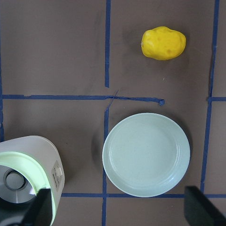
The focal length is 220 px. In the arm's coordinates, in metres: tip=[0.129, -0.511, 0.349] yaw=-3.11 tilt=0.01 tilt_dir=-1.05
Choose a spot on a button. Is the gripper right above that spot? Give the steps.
Button: at (58, 172)
Spot straight below the gripper: (107, 125)
Error right in the picture ≈ -0.102 m
Error up in the picture ≈ -0.083 m
Picture right, in the arm's axes = (cos(yaw), sin(yaw)) = (cos(-3.11), sin(-3.11)) = (-1.000, -0.032)
Picture up, in the arm's axes = (-sin(yaw), cos(yaw)) = (0.032, -1.000)
Move = error right × picture right + error up × picture up = -0.102 × (-1.000, -0.032) + (-0.083) × (0.032, -1.000) = (0.099, 0.086) m
Target = tip + move = (0.129, -0.511) + (0.099, 0.086) = (0.228, -0.425) m
Distance to move = √(0.099² + 0.086²) = 0.131 m
Lined up (within 0.02 m)? 0.131 ≥ 0.02, so no
